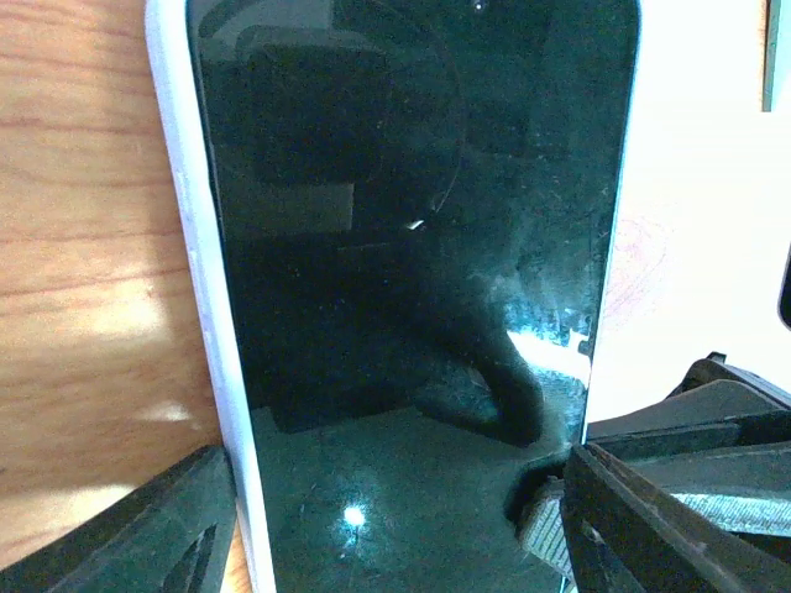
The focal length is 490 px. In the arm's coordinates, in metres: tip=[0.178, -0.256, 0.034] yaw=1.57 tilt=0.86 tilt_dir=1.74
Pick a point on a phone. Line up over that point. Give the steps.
Phone: at (397, 167)
Spot straight below the gripper: (398, 475)
Error right in the image ≈ -0.002 m
Error up in the image ≈ 0.058 m
Image right, in the arm's axes = (cos(yaw), sin(yaw)) = (cos(1.57), sin(1.57)) = (0.001, 1.000)
Image up, in the arm's axes = (-sin(yaw), cos(yaw)) = (-1.000, 0.001)
Move = error right * image right + error up * image up = -0.002 * (0.001, 1.000) + 0.058 * (-1.000, 0.001) = (-0.058, -0.002) m
Goal = tip + move = (0.178, -0.256) + (-0.058, -0.002) = (0.120, -0.258) m
Distance to move = sqrt((-0.058)^2 + (-0.002)^2) = 0.058 m
Lined up before the move (within 0.02 m)? 0.058 >= 0.02, so no
